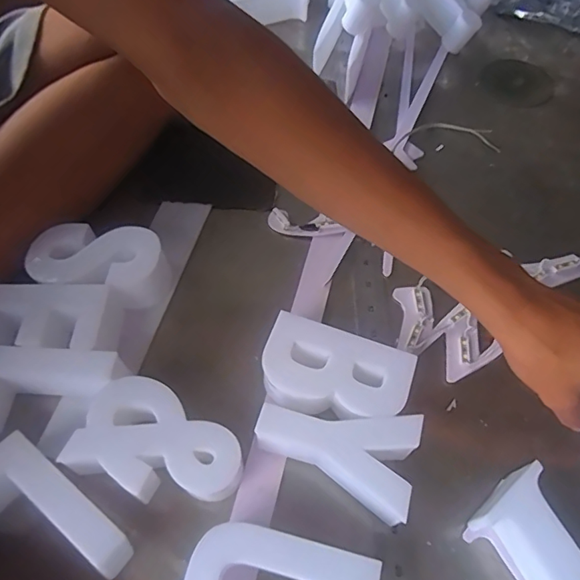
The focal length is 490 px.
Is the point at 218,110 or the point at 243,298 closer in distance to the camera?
the point at 218,110

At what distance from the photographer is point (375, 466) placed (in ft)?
1.061

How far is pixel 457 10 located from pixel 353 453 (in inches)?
22.24

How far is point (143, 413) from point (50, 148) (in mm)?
278

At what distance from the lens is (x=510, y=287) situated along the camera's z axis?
0.308 meters

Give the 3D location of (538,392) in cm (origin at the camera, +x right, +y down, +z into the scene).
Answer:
(16.5, 6.8, 32.4)

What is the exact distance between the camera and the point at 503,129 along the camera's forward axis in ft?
1.889

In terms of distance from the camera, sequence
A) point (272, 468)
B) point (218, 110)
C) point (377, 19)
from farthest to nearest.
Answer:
point (377, 19), point (272, 468), point (218, 110)

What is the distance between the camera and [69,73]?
1.484 feet

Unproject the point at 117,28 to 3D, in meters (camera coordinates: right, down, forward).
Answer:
(-0.092, -0.140, 0.262)

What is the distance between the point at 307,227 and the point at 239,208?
7.5 centimetres

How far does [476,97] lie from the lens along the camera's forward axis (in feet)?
1.973

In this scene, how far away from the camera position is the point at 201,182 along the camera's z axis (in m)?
0.500

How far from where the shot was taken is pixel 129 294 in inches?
16.02

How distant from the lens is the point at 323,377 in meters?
0.357

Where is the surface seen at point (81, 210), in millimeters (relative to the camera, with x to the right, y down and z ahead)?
(-205, -78, 480)

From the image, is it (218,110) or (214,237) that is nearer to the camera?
(218,110)

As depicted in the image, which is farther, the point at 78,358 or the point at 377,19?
the point at 377,19

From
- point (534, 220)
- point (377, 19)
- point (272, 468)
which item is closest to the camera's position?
point (272, 468)

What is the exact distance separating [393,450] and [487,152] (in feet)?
1.210

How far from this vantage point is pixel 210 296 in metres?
0.472

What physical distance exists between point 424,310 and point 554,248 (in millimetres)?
185

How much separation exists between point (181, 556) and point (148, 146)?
373 mm
